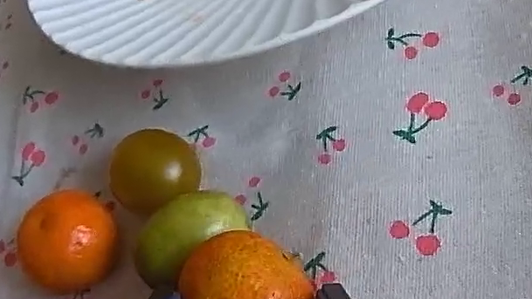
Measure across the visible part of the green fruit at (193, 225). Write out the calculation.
Actual size ≈ 3.5 cm
Edge pixels: (137, 269), (231, 197)
Size in the image = √((231 − 137)² + (269 − 197)²) = 118 px
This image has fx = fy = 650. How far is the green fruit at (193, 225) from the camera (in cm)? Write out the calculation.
Distance from the camera = focal length × actual size ÷ size in the image = 650 × 3.5 ÷ 118 = 19.3 cm
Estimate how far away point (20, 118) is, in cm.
26.8
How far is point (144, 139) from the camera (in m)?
0.206
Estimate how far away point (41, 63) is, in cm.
28.1
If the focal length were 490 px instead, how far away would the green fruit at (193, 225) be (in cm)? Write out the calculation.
Distance from the camera = focal length × actual size ÷ size in the image = 490 × 3.5 ÷ 118 = 14.5 cm
